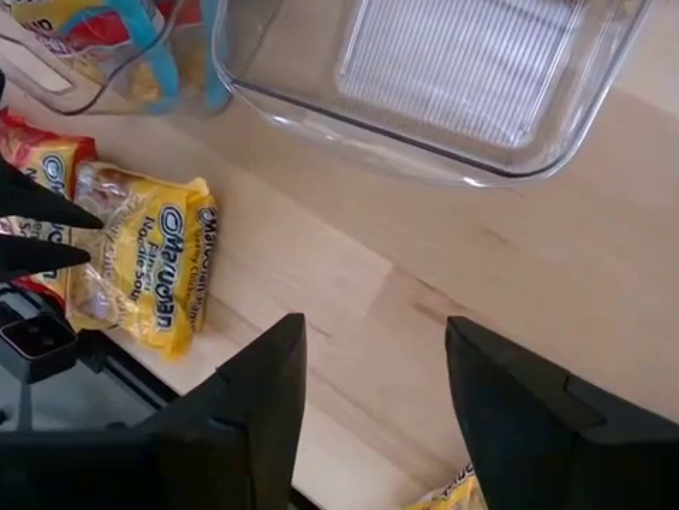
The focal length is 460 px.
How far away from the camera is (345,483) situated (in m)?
0.33

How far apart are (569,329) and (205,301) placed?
247 millimetres

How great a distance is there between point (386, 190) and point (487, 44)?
0.322 feet

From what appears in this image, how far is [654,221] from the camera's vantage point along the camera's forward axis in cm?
23.7

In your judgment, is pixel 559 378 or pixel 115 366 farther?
pixel 115 366

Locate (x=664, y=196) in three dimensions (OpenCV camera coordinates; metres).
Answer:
(0.166, -0.030, 0.234)

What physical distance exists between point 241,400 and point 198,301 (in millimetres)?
289

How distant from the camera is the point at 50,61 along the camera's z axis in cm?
27.7

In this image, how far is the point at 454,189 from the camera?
271 mm

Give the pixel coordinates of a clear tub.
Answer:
(457, 71)

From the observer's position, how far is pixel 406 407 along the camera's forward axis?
0.990 feet

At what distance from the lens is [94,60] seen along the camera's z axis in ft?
0.84

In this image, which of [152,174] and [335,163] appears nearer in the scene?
[335,163]

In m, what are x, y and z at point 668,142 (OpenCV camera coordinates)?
(0.166, -0.057, 0.231)

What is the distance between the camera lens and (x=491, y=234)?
268mm

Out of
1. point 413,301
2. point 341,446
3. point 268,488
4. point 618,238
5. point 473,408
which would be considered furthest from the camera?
point 341,446

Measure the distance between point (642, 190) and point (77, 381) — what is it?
450mm

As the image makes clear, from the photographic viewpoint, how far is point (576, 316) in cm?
25.7
